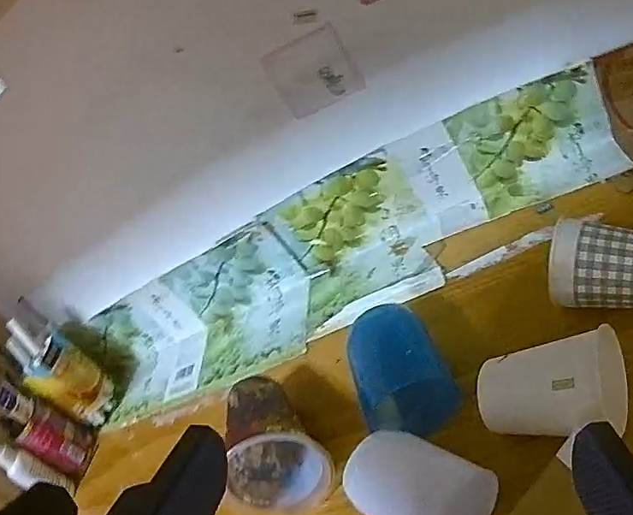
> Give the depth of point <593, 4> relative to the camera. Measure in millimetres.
397 millimetres.
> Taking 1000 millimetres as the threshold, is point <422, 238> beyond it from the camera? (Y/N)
N.
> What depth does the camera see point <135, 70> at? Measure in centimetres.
47 centimetres.
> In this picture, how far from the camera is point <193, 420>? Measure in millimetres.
560 millimetres.
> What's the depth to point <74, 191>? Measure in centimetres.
55 centimetres.
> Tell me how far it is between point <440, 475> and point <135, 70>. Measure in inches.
17 inches.
